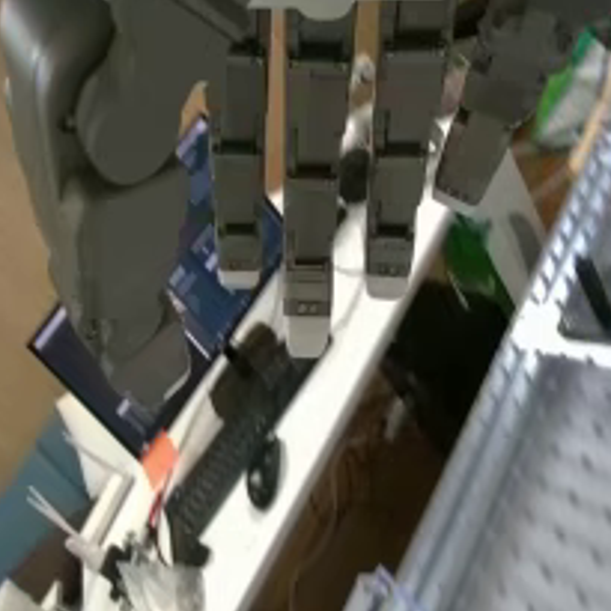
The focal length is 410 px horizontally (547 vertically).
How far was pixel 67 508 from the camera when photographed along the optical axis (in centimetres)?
220.0

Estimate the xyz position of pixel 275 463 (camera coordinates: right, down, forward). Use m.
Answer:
(-0.052, 0.206, 0.711)

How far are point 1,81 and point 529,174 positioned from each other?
271.8cm

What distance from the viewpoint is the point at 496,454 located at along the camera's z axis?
39.3 centimetres

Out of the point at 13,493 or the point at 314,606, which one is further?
the point at 13,493

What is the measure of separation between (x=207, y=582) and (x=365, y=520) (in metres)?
0.956

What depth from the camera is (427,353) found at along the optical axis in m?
1.018

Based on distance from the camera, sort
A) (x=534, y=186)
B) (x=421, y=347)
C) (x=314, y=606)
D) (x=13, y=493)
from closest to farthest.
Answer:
(x=421, y=347) → (x=314, y=606) → (x=534, y=186) → (x=13, y=493)

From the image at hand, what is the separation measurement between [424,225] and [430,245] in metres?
0.060

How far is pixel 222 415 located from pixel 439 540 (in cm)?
66.0

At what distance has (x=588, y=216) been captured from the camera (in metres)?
0.470

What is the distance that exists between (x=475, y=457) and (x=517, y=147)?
1987mm

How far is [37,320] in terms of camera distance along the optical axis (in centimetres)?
228.7

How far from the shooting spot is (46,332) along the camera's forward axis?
2.844 ft

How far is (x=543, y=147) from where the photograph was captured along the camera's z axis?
72.59 inches

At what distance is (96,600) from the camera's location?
94.4 cm

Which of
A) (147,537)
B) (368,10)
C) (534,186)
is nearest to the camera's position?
(147,537)

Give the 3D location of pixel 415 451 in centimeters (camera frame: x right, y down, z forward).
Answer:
(41.0, 40.9, 153.0)

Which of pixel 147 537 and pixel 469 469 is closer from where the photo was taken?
pixel 469 469

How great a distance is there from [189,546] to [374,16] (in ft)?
10.904

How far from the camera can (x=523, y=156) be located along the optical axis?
1.958 m

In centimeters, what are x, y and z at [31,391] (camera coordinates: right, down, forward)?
(-154.8, 36.7, 228.2)

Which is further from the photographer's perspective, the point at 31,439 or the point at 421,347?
the point at 31,439
